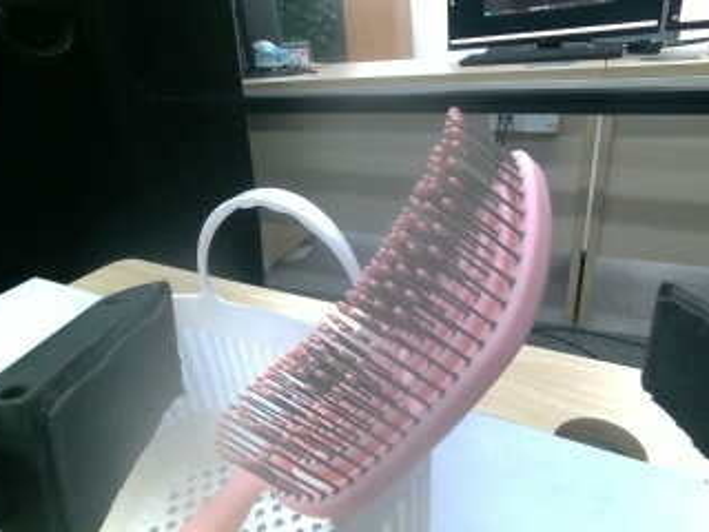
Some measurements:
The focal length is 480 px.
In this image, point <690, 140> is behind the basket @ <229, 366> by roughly 81.9 cm.
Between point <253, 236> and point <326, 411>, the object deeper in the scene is point <253, 236>.
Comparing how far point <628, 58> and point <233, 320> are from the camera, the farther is point <628, 58>.
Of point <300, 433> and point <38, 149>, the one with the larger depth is point <38, 149>.
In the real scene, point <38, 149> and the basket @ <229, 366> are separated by 137.5 cm, point to point.
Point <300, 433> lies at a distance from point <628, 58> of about 135.5 cm.
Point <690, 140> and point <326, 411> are 124.5 cm apart.
